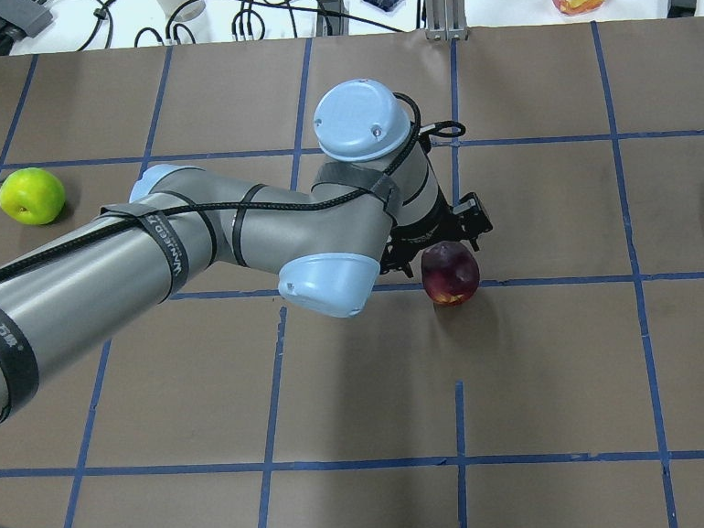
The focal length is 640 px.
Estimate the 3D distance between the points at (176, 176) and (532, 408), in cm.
49.4
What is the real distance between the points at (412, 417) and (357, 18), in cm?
79.6
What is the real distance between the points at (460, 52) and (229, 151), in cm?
40.5
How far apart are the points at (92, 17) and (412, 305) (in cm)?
92.5
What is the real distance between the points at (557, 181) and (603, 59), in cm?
25.1
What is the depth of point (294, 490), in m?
0.780
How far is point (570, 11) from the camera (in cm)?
116.4
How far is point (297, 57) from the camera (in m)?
1.081
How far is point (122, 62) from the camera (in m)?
1.094
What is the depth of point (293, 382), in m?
0.838
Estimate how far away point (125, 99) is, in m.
1.051
